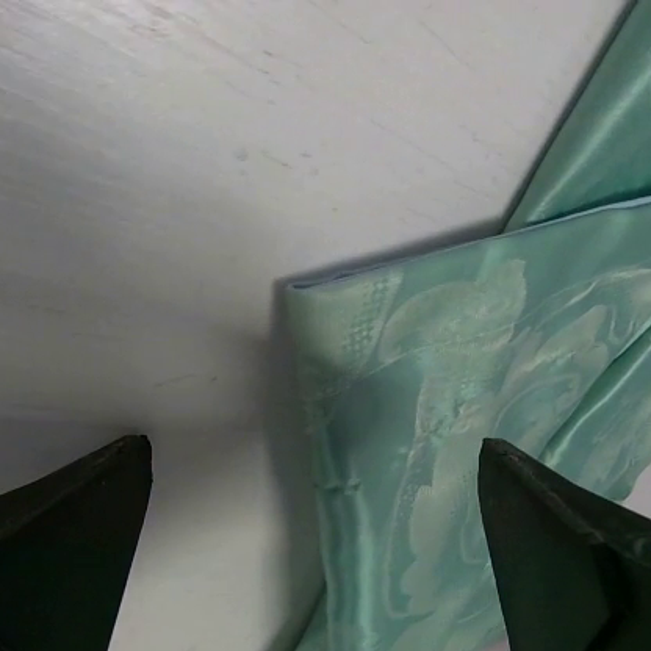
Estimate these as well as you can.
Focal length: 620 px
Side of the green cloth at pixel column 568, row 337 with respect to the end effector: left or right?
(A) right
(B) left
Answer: (A)
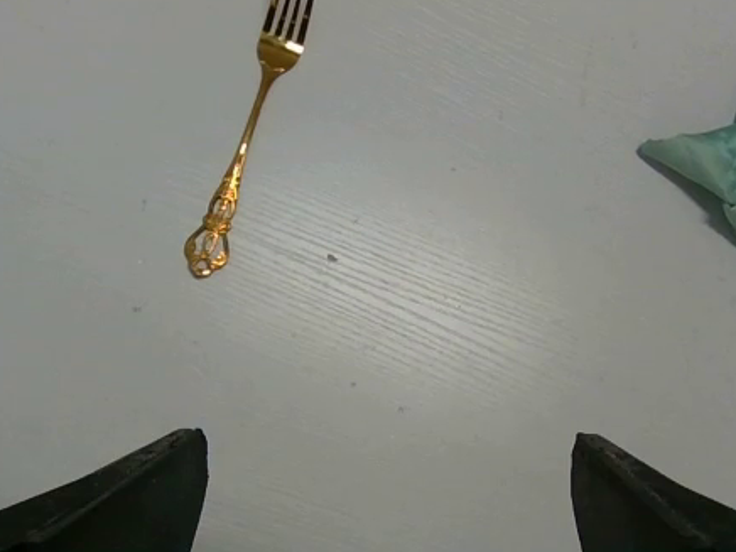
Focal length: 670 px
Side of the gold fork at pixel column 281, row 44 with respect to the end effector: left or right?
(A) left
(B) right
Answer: (A)
